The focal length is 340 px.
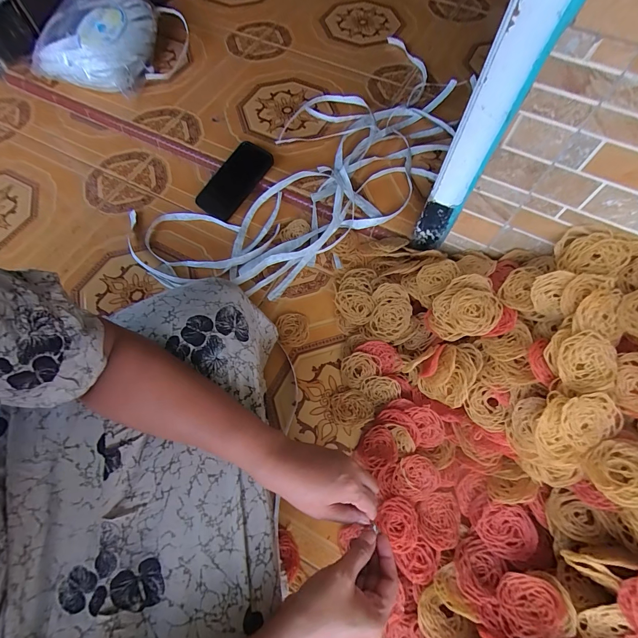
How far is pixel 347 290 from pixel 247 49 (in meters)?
0.752

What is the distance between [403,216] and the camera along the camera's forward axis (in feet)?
2.100

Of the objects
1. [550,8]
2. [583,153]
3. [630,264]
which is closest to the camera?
[550,8]

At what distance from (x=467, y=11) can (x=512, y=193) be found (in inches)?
38.66

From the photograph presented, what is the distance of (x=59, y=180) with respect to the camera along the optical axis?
2.271 feet

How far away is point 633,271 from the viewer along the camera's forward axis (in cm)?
39.3

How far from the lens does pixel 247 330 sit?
448 mm

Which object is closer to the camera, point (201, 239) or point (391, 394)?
point (391, 394)

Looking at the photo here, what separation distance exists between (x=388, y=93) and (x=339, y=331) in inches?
24.66

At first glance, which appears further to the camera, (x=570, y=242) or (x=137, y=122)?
(x=137, y=122)

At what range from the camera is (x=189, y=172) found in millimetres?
706

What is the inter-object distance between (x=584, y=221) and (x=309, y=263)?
0.393 meters

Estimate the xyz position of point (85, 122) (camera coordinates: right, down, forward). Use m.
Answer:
(-0.521, -0.437, 0.748)

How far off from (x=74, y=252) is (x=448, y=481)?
73.8 centimetres

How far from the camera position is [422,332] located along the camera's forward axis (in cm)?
50.2

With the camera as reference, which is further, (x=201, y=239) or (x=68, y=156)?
(x=68, y=156)

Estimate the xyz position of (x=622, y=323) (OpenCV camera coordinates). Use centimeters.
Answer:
(33.7, 0.5, 37.3)

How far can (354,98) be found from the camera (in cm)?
73.8

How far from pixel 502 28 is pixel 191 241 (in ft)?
1.762

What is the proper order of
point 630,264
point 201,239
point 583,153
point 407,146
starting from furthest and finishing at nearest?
point 407,146
point 201,239
point 630,264
point 583,153

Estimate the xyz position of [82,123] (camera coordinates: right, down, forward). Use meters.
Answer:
(-0.527, -0.435, 0.748)

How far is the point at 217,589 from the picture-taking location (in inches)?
13.24

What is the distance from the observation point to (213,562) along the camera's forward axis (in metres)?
0.344
